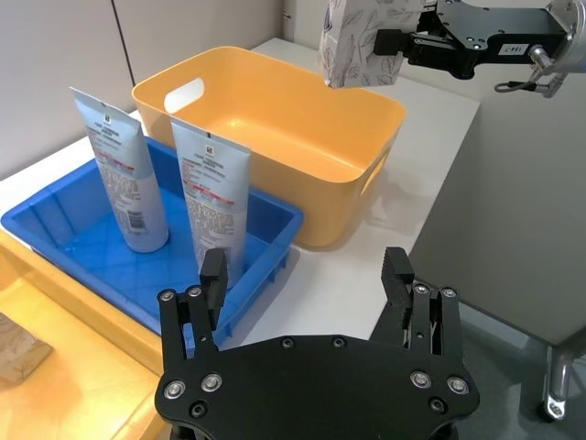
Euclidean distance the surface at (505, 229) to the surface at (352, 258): 783mm
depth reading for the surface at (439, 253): 1203mm
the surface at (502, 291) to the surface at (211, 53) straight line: 1158mm
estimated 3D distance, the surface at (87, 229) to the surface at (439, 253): 1072mm
